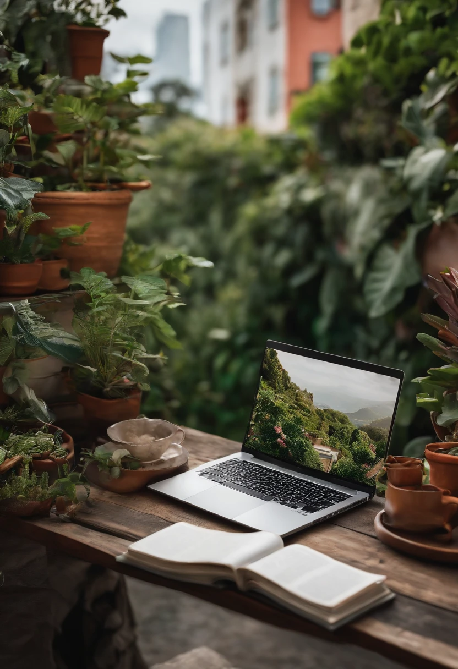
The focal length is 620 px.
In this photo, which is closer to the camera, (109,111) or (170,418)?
(109,111)

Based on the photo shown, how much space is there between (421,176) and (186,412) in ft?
6.76

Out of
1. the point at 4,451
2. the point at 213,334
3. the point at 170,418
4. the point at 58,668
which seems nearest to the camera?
the point at 4,451

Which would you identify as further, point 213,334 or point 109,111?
point 213,334

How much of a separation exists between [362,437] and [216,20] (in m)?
11.0

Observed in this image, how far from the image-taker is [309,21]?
8.50m

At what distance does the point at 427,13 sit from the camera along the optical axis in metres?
2.19

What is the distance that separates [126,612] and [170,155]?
151 inches

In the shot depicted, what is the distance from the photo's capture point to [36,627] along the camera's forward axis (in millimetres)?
1456

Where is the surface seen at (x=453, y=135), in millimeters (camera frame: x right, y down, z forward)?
(781, -693, 2172)

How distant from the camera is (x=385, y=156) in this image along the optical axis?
2.85m

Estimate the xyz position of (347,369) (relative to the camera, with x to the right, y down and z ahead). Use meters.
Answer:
(0.24, 0.07, 1.26)

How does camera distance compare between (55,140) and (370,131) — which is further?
(370,131)

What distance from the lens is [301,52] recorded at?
855cm

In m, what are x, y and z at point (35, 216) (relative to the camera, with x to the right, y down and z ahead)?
(-0.41, -0.25, 1.32)

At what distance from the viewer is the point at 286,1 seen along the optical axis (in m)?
8.27

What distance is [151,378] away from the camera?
1931 millimetres

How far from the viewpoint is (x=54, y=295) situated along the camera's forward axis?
56.0 inches

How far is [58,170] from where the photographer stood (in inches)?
64.6

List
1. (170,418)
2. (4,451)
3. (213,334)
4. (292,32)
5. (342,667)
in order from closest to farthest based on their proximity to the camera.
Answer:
(4,451)
(342,667)
(170,418)
(213,334)
(292,32)

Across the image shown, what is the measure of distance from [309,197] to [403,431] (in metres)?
1.39

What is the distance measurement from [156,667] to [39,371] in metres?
1.01

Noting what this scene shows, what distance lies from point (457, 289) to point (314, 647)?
1.44m
